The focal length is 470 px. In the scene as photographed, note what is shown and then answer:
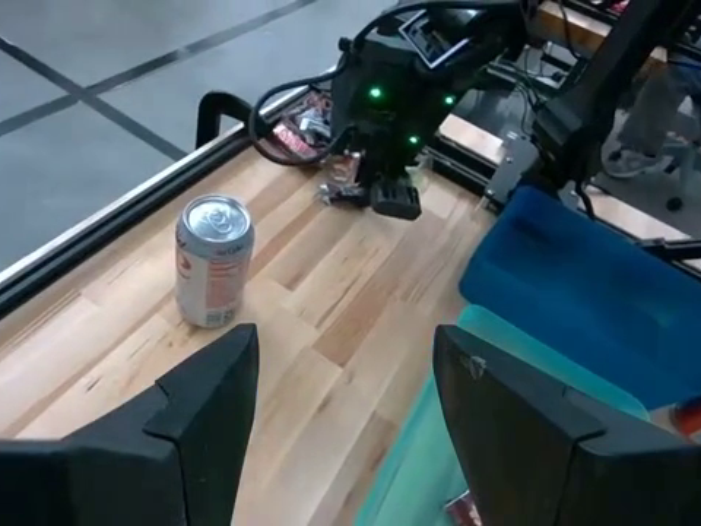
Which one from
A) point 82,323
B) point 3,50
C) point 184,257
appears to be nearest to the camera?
point 184,257

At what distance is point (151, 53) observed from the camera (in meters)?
2.380

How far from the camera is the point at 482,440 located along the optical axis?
0.085 meters

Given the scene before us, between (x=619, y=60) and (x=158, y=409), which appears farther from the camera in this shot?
(x=619, y=60)

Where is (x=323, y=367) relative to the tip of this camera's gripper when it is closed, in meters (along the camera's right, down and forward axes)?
(-0.027, 0.082, 0.352)

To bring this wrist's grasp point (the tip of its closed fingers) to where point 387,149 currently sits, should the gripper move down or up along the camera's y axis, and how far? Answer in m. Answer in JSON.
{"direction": "up", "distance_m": 0.146}

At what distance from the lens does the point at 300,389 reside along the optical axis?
0.440 metres

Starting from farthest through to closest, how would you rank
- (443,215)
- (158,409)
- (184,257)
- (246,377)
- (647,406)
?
(443,215), (647,406), (184,257), (246,377), (158,409)

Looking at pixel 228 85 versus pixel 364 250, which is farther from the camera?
pixel 228 85

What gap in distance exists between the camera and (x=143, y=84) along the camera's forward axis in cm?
219.0

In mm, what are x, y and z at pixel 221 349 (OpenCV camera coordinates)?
(-24, 16, 86)

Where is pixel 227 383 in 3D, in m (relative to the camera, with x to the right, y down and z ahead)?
(-0.020, 0.019, 0.074)

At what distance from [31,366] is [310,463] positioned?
0.830 feet

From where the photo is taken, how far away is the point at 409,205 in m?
0.533

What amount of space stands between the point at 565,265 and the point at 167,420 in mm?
672

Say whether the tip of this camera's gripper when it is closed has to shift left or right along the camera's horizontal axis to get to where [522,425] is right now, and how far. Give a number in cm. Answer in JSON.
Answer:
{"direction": "right", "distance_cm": 2.6}

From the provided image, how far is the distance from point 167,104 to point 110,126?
310 mm

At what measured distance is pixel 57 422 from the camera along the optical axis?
0.358m

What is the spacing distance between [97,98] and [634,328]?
2.202m

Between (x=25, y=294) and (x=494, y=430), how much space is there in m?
0.463

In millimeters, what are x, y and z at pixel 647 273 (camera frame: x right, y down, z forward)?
(370, 14, 623)

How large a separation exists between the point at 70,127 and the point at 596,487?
2.230 meters

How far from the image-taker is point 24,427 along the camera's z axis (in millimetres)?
348

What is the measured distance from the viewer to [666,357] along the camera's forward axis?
57.4cm

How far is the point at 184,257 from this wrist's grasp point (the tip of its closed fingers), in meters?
0.305

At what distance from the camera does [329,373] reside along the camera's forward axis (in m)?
0.459

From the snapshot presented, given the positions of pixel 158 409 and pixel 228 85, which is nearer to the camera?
pixel 158 409
